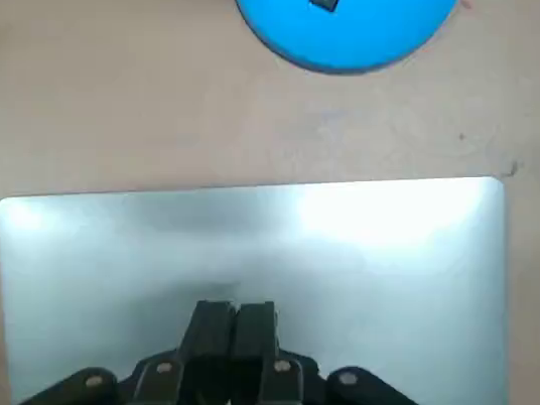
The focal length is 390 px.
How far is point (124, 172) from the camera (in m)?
0.241
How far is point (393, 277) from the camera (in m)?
0.234
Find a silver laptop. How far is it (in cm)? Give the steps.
Location: (381, 273)
Endpoints: (5, 317), (505, 308)
Span in pixels = √((505 − 5)² + (317 − 308)²) = 500 px
Real span ≈ 30.9 cm
Depth = focal length × real span / span in pixels = 390 × 30.9 / 500 = 24.1 cm
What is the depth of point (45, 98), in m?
0.240
